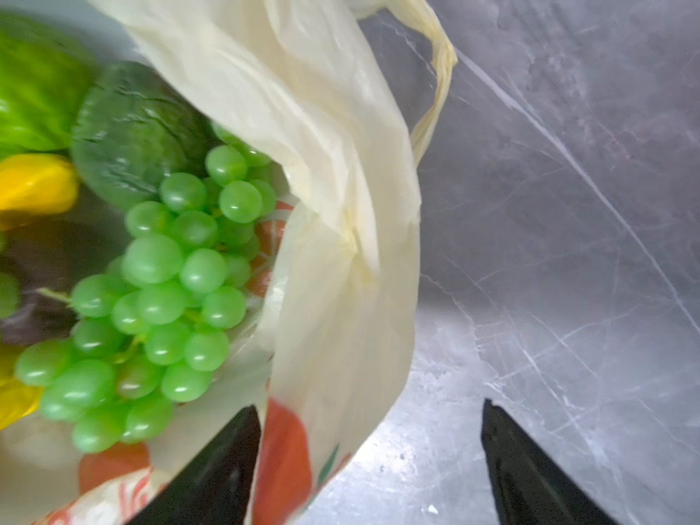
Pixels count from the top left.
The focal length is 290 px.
* **point (425, 399) depth from viewpoint (inches):** 6.9
* **point (523, 404) z-depth (inches):** 6.7
* **depth to point (167, 421) (inches):** 6.0
* **point (278, 498) distance to camera (inches):** 3.1
* **point (278, 498) ↔ point (167, 421) distance (inches):** 4.0
* **point (534, 492) camera range (inches):** 2.5
